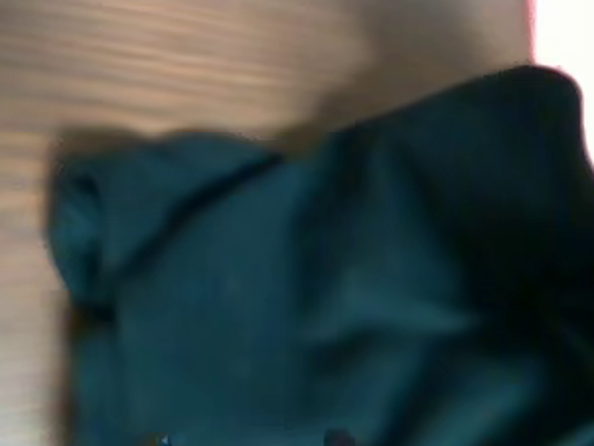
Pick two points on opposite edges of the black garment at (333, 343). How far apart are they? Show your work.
Actual size: about 21.5 cm
Edges: (78, 395), (582, 293)
Size in the image = sqrt((582 - 78)^2 + (395 - 293)^2) = 514 px
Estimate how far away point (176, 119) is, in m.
0.311
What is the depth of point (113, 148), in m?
0.293
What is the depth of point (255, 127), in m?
0.337
